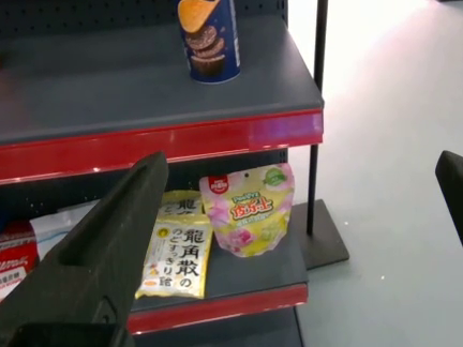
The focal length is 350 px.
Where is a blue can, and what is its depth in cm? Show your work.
Pixel: (208, 31)
Edges: (181, 34), (236, 27)
Size in the image = √((236 - 181)² + (34 - 27)²) = 55 px
Real size ≈ 6.5 cm
Distance from the camera = focal length · real size / size in the image = 350 · 6.5 / 55 = 41.4 cm
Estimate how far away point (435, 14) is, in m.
2.87
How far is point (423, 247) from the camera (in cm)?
142.3
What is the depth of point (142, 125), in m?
0.38
